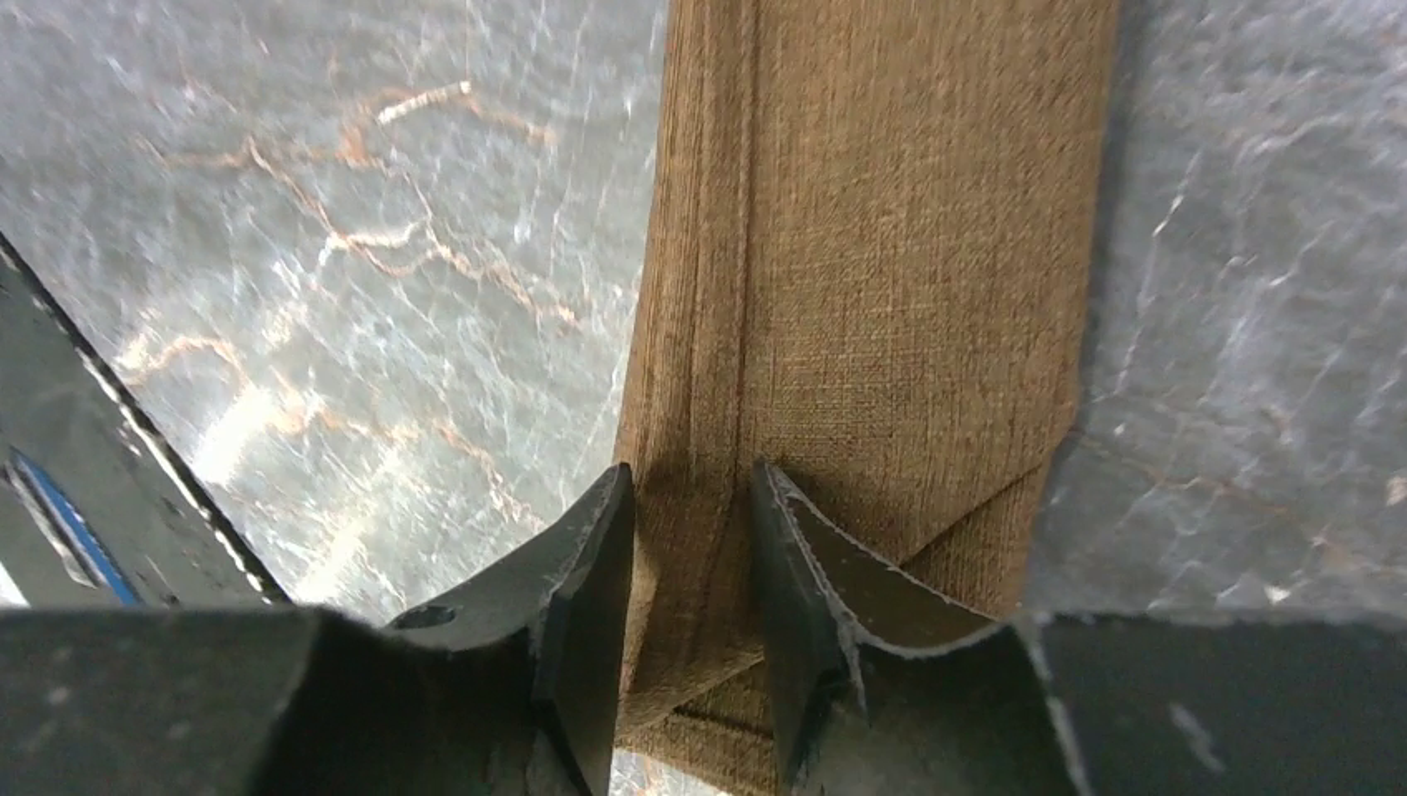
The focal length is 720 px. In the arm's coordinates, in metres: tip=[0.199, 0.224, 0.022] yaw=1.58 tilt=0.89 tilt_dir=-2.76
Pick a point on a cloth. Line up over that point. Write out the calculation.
Cloth: at (861, 310)
Where the gripper would land: (704, 476)
Offset right in the picture ≈ 0.032 m
Offset up in the picture ≈ 0.036 m
Picture right, in the arm's axes = (cos(yaw), sin(yaw)) = (cos(1.58), sin(1.58)) = (-0.009, 1.000)
Picture up, in the arm's axes = (-sin(yaw), cos(yaw)) = (-1.000, -0.009)
Move = offset right × picture right + offset up × picture up = 0.032 × (-0.009, 1.000) + 0.036 × (-1.000, -0.009) = (-0.036, 0.032) m
New position = tip + move = (0.199, 0.224) + (-0.036, 0.032) = (0.163, 0.256) m
Distance to move = √((-0.036)² + 0.032²) = 0.048 m
Lined up before moving (within 0.02 m)? 0.048 ≥ 0.02, so no
